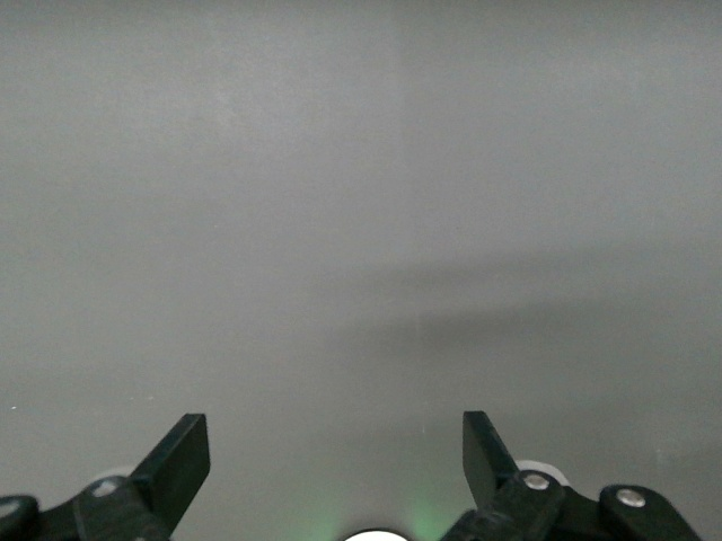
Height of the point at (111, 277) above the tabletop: 0.0 cm
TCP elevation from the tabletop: 41.7 cm
